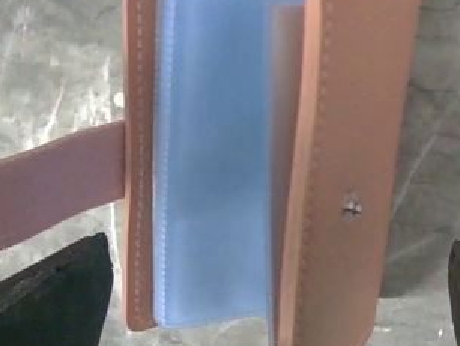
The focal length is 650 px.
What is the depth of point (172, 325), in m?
0.179
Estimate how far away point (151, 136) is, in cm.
16.3
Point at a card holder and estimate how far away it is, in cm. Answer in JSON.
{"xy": [354, 23], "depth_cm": 13.7}
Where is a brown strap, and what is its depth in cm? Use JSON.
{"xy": [9, 196], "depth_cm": 14.0}
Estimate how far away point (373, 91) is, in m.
0.154
